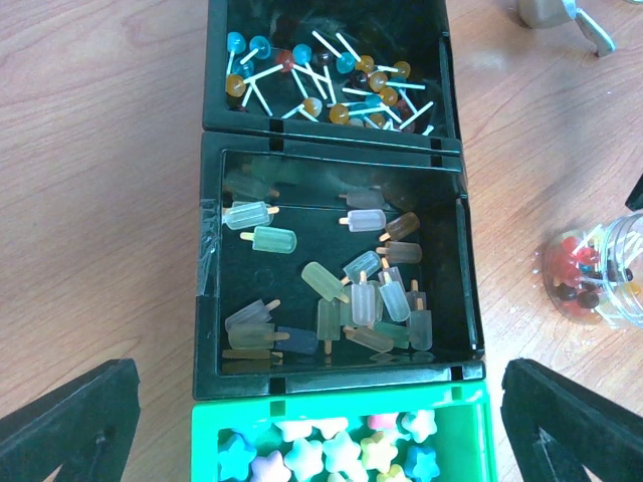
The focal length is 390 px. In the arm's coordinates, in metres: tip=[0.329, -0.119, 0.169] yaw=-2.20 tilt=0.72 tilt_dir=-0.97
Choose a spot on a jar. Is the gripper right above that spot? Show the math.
Jar: pixel (593, 265)
Spot straight below the gripper: (252, 357)
Gap right in the picture ~ 0.249 m
Gap up in the picture ~ 0.062 m
Picture right, in the arm's axes = (cos(yaw), sin(yaw)) = (cos(-2.20), sin(-2.20)) = (-0.589, -0.808)
Picture up, in the arm's axes = (-sin(yaw), cos(yaw)) = (0.808, -0.589)
Move = gap right * picture right + gap up * picture up = 0.249 * (-0.589, -0.808) + 0.062 * (0.808, -0.589) = (-0.097, -0.238) m
New position = tip + move = (0.329, -0.119) + (-0.097, -0.238) = (0.232, -0.357) m
Distance to move = sqrt((-0.097)**2 + (-0.238)**2) = 0.257 m
Lined up (within 0.02 m)? 0.257 >= 0.02, so no
